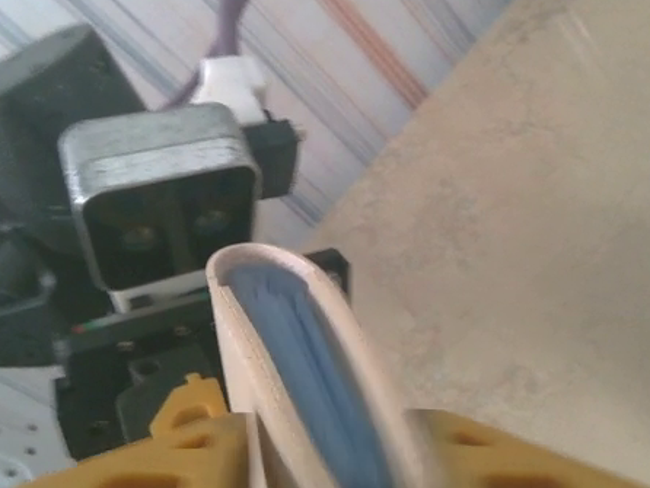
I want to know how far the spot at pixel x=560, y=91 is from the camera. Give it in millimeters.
563
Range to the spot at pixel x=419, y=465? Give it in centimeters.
6.9
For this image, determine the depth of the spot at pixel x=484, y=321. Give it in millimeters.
451
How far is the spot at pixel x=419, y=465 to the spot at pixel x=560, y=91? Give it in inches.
22.4
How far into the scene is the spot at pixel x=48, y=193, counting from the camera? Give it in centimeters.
21.1
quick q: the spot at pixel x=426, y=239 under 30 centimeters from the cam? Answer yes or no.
no
